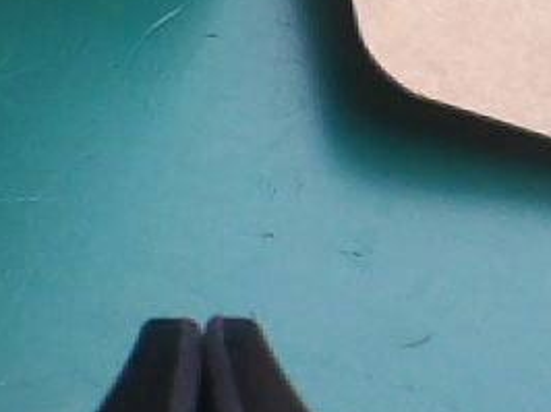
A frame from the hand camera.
### Point (454, 145) is how far from the camera?
Options: 25.0 centimetres | 43.4 centimetres
25.0 centimetres

### I need to know: is point (336, 334) over 43 centimetres from the camera?
Options: No | Yes
No

### How far into the scene is point (491, 257), counting from the camera?
Options: 41.3 centimetres | 71.8 centimetres | 124.7 centimetres | 23.7 centimetres
23.7 centimetres

### Work out how far point (390, 299) is from the camera's viewpoint.
Options: 37.2 centimetres | 22.8 centimetres
22.8 centimetres

### Let me know the depth of point (311, 363).
Options: 45.9 centimetres | 21.8 centimetres | 96.6 centimetres
21.8 centimetres

### Camera distance of point (444, 348)?
Options: 41.2 centimetres | 22.5 centimetres
22.5 centimetres

### How far would I have to move to get from point (491, 257) to point (276, 133) in a straight line?
Options: 12.1 centimetres | 2.6 centimetres | 25.9 centimetres | 5.6 centimetres
5.6 centimetres

### Quick check: how far is point (336, 334) from point (390, 299)?
Options: 1.5 centimetres | 14.6 centimetres | 6.8 centimetres | 3.2 centimetres
1.5 centimetres

